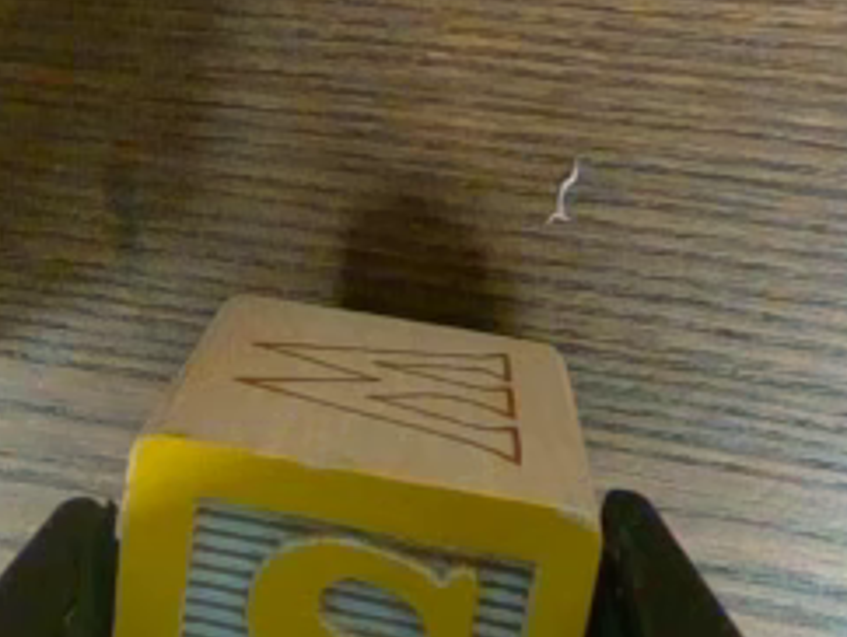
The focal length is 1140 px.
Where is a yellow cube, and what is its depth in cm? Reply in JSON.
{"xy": [355, 519], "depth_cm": 7.1}
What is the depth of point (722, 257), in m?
0.104
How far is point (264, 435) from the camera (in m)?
0.074
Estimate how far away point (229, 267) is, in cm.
11.3
